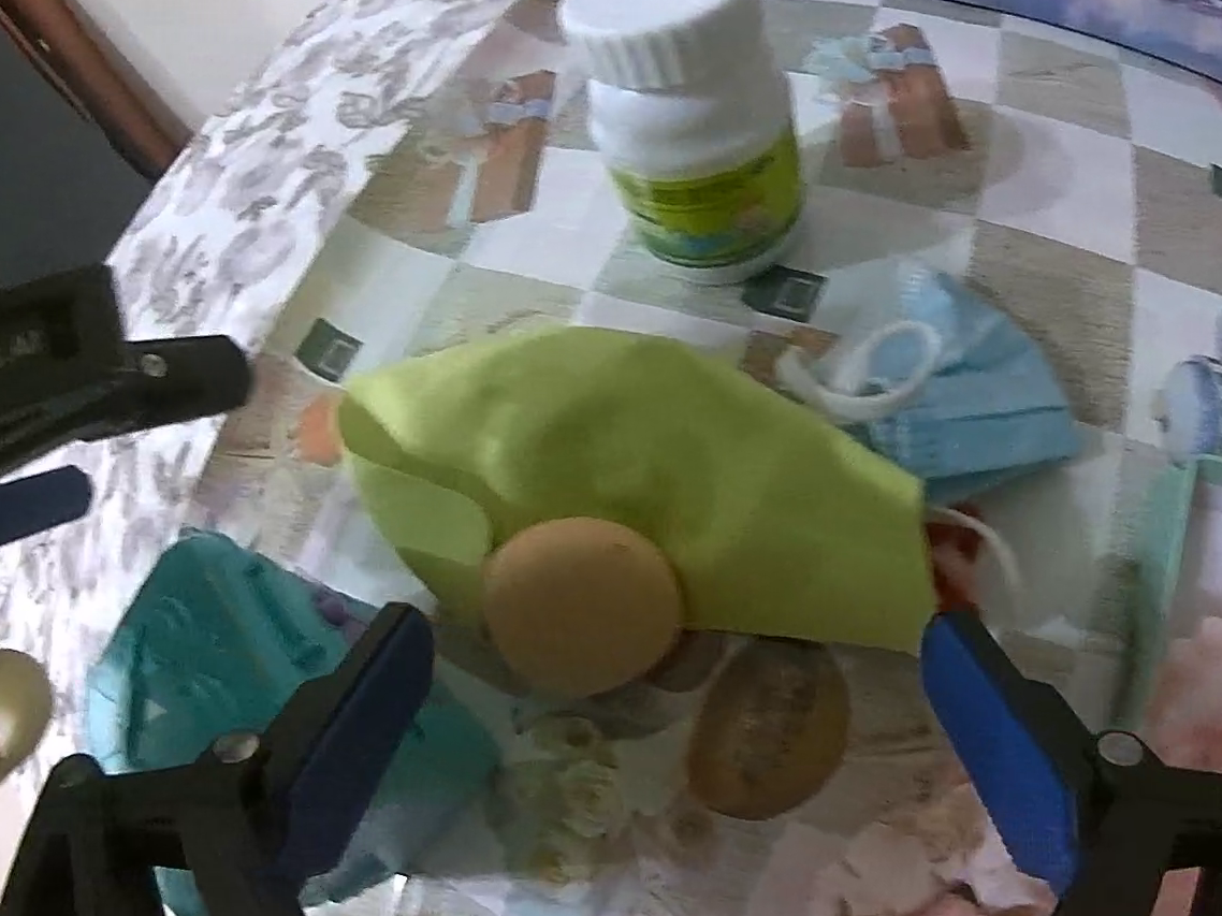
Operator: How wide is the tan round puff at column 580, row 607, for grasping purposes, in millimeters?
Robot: 47 mm.
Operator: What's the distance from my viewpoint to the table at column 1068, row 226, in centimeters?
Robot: 19.5 cm.
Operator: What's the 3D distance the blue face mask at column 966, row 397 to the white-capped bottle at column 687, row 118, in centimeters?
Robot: 9.4 cm.
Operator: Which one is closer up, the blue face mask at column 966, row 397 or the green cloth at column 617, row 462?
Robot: The blue face mask.
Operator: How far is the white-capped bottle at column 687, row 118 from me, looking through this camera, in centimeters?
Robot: 15.1 cm.
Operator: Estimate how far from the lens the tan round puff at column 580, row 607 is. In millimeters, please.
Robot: 149 mm.
